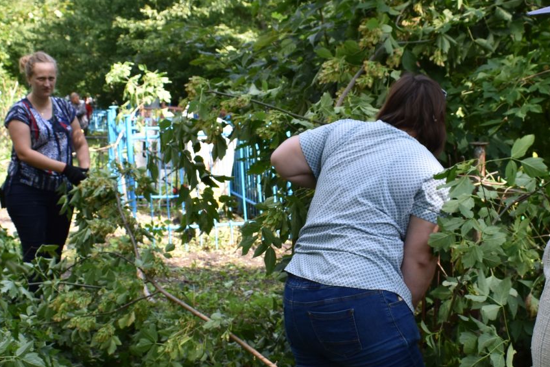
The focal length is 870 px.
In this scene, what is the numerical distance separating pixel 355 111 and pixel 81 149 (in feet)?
8.66

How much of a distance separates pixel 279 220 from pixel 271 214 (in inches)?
1.9

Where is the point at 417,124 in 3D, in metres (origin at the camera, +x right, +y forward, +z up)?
(0.49, 2.99, 0.20)

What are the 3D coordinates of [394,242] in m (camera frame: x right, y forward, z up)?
(0.39, 2.86, -0.19)

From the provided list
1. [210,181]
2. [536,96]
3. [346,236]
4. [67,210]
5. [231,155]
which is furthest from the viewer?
[231,155]

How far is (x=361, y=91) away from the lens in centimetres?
397

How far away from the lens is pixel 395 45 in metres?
3.87

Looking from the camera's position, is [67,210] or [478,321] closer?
[478,321]

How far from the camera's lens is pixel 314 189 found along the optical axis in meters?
3.40

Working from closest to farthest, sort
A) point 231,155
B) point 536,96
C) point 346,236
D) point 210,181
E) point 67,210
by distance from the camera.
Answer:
point 346,236 < point 536,96 < point 210,181 < point 67,210 < point 231,155

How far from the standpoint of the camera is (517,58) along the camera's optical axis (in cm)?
345

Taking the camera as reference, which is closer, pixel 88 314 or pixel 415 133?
pixel 415 133

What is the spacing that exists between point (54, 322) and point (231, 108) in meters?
1.73

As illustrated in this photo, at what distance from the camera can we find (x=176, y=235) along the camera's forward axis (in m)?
4.89

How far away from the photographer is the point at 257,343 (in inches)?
197

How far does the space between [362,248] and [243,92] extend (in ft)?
5.57

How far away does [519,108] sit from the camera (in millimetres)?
3394

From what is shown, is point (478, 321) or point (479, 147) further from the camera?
point (479, 147)

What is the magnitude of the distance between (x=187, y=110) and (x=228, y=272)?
431 centimetres

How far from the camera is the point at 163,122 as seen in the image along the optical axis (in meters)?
4.47

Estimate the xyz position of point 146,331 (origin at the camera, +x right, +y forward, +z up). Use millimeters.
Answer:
(-690, 4668, -796)

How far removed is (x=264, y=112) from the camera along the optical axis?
4.12m

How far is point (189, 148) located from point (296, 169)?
6.58ft
